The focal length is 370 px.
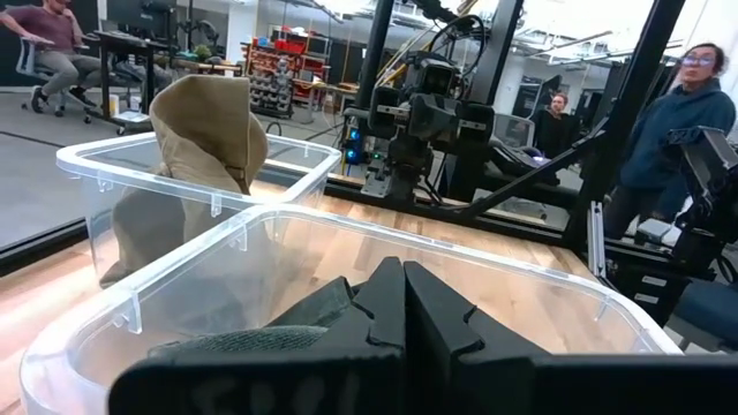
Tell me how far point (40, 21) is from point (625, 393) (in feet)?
16.071

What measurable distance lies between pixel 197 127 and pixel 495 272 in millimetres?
306

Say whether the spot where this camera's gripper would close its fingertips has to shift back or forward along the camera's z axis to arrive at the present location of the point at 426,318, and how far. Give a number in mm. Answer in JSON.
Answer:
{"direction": "back", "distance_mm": 35}

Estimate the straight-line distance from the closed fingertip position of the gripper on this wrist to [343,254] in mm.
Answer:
171

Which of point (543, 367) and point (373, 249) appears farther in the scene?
point (373, 249)

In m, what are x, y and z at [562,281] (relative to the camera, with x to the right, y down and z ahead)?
(0.126, 0.047, 0.246)

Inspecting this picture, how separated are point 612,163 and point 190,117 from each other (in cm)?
73.6

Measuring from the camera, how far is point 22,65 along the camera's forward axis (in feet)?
11.627

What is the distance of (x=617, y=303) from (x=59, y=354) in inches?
10.93

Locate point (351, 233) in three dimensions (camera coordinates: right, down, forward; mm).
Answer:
(-15, 16, 271)

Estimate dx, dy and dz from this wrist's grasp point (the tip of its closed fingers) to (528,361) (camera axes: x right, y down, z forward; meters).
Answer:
(0.006, -0.003, -0.071)

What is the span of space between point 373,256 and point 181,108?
240 mm

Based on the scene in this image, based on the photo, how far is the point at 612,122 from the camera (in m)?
0.696

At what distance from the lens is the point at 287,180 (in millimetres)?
532

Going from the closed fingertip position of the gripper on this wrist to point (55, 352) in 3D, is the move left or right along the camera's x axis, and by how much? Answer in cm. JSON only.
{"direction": "left", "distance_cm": 11.9}

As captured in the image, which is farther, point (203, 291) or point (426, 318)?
point (203, 291)

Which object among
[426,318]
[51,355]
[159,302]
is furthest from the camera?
[159,302]

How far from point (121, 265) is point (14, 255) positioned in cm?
15.5

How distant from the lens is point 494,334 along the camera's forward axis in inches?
2.54

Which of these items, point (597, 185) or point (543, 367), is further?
point (597, 185)

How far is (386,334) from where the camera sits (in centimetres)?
6.4

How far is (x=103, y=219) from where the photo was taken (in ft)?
1.069

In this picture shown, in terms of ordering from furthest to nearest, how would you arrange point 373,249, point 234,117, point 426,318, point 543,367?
point 234,117 → point 373,249 → point 426,318 → point 543,367

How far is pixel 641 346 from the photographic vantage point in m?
0.204

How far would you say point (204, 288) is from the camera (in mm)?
218

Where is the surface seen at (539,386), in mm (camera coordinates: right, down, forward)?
(17, 18, 37)

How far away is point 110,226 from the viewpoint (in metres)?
0.328
